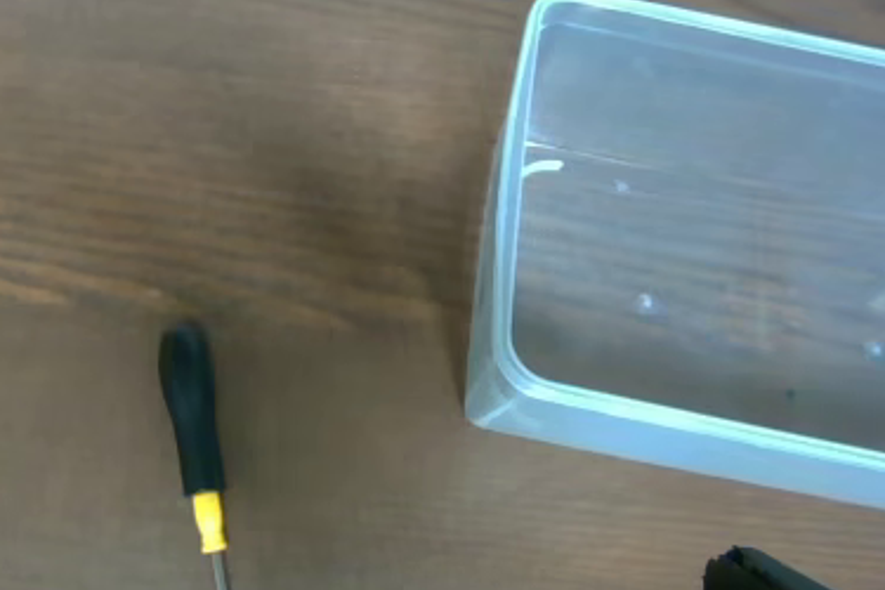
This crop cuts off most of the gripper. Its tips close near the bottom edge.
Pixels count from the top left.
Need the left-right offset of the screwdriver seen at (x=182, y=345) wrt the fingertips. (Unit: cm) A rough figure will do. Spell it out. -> left by seven centimetres
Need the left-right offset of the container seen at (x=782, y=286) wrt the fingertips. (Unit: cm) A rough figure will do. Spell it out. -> right by twenty-three centimetres
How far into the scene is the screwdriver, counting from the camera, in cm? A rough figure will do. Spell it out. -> thirty-five centimetres
